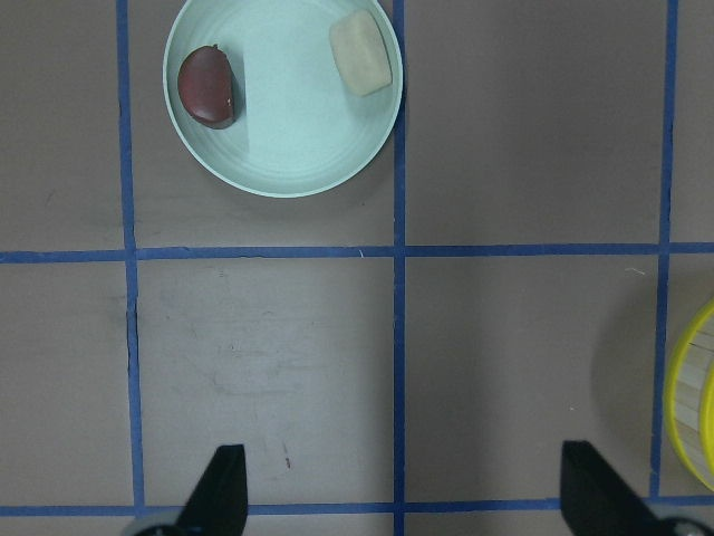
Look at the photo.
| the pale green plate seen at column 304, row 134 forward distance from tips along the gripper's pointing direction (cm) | 30.9 |
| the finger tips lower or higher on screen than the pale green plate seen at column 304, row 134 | lower |
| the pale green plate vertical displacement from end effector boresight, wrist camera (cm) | up: 14.4 |
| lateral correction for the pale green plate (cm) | left: 6.2 |
